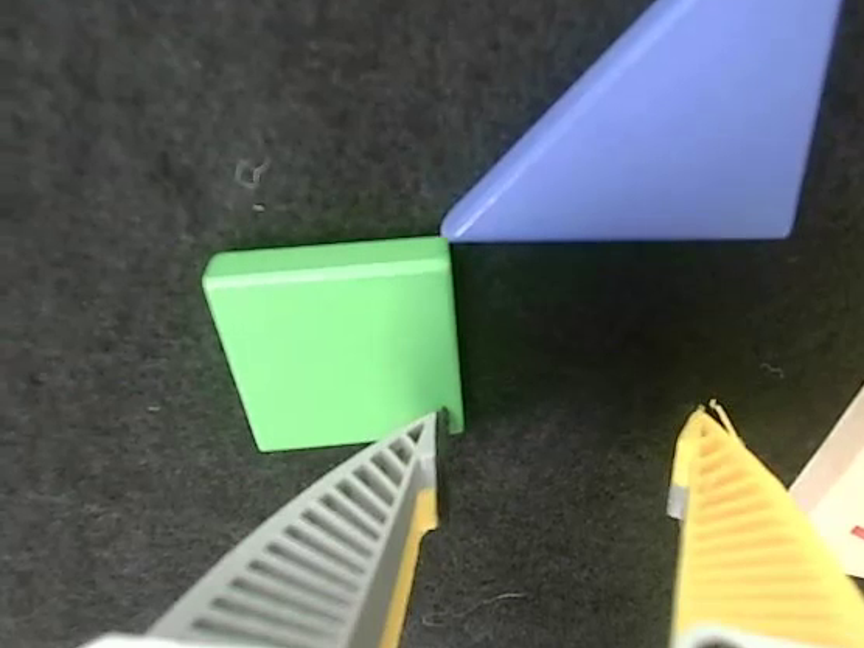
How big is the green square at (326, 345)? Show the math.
Actual size ~ 3.5 cm
Opposite edges: (226, 353), (455, 335)
Apparent size = sqrt((455 - 226)**2 + (353 - 335)**2) = 230 px
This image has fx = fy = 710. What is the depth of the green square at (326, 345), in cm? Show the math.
Distance from the camera = focal length * actual size / apparent size = 710 * 3.5 / 230 = 10.8 cm
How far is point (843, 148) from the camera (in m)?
0.098
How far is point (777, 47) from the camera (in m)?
0.083
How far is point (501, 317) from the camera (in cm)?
11.4
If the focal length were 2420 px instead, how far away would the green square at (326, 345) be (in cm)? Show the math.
Distance from the camera = focal length * actual size / apparent size = 2420 * 3.5 / 230 = 36.8 cm
